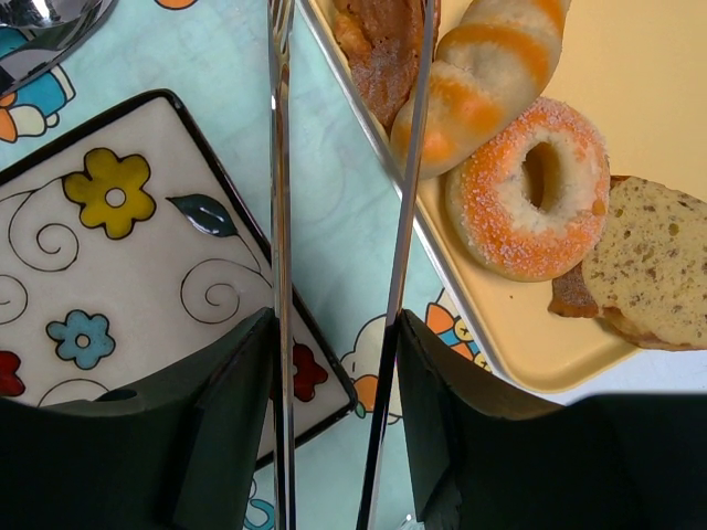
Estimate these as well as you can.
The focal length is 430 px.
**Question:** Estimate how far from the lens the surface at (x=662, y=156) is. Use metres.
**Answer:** 0.258 metres.

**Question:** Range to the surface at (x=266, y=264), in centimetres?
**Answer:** 24.0 centimetres.

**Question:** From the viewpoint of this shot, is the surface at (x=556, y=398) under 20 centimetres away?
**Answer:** No.

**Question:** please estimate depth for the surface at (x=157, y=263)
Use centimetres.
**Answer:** 24.5 centimetres.

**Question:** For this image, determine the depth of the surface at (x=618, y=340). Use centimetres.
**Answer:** 26.9 centimetres.

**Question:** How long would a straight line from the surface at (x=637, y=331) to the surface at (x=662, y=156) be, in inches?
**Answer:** 4.3 inches.

